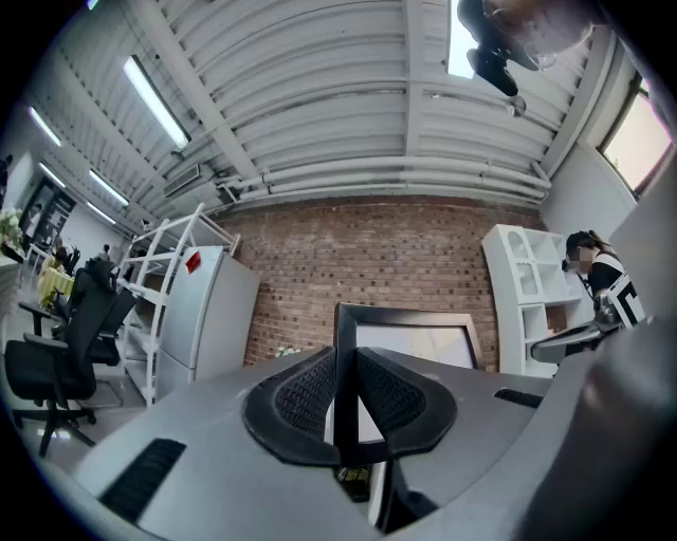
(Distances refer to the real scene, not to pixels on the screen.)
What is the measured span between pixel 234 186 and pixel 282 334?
175.8cm

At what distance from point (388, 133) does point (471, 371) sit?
1.882 m

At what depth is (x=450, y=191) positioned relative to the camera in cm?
144.5

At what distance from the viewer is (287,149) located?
1500 millimetres

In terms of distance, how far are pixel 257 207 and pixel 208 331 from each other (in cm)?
166.5

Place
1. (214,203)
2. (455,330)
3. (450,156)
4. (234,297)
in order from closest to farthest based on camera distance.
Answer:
1. (455,330)
2. (234,297)
3. (450,156)
4. (214,203)

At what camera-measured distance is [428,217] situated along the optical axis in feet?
4.662

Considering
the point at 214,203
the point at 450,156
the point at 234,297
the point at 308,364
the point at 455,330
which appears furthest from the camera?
the point at 214,203

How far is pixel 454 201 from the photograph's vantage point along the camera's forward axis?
1446 millimetres

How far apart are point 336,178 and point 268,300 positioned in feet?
4.420

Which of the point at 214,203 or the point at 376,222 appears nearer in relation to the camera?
the point at 376,222

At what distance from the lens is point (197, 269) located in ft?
2.950

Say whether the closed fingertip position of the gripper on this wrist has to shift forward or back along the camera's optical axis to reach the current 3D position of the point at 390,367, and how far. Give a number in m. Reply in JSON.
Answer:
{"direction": "back", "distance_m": 0.030}

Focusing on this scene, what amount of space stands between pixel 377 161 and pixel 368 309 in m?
1.508

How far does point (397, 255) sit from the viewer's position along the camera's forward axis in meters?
1.336

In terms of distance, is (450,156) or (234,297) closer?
(234,297)

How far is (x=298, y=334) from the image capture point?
1228mm

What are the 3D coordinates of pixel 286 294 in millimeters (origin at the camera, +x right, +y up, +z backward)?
(-506, -219, -1378)

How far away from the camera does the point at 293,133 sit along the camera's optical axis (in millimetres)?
1338

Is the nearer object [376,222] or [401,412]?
[401,412]

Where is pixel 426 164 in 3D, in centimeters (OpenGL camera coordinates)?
(73.4, 92.7, -116.0)

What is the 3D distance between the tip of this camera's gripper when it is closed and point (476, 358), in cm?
13.1

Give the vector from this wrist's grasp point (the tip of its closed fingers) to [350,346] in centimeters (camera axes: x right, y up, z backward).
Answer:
(-0.2, -0.3, -0.2)

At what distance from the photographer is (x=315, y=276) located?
139.4cm

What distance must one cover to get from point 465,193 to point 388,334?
2.041m

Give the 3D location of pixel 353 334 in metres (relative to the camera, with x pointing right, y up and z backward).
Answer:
(0.008, -0.049, -0.116)

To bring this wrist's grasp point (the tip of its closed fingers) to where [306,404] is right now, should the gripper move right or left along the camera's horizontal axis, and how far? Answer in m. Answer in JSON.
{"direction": "left", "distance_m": 0.029}
